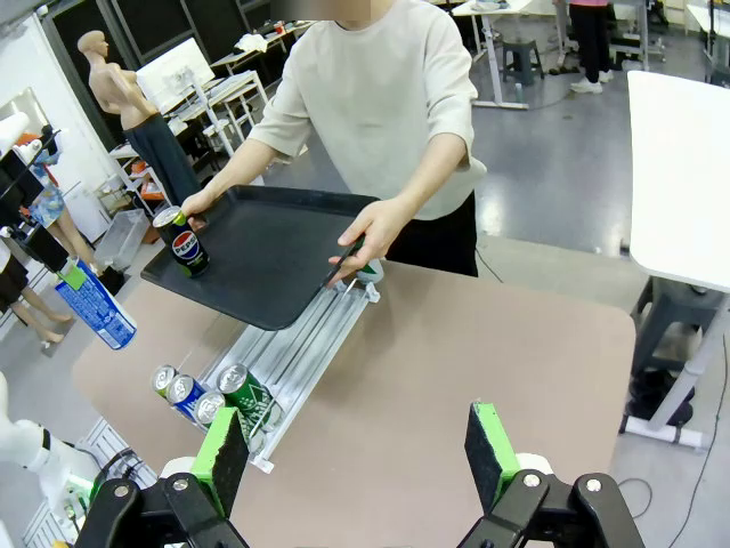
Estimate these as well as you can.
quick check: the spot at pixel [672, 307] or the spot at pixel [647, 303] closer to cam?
The spot at pixel [672, 307].

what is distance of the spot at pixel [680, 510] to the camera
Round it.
Around 0.99 m.

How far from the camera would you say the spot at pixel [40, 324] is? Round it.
Around 2.45 m.

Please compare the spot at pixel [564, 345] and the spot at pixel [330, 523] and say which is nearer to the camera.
The spot at pixel [330, 523].

